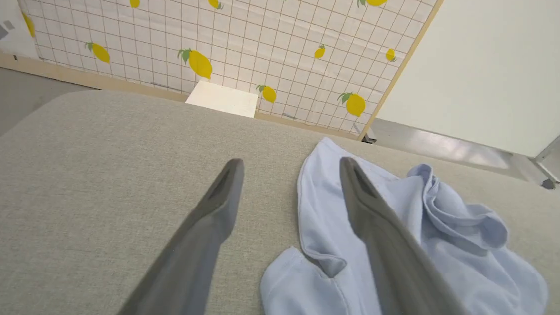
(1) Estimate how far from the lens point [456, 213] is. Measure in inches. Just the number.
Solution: 12
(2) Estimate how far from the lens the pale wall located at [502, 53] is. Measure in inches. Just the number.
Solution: 38
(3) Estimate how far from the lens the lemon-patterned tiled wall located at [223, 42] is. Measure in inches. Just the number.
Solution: 31
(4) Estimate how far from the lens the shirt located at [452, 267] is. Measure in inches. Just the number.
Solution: 10
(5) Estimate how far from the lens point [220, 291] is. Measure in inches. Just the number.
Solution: 8
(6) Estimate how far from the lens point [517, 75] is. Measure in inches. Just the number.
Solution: 40
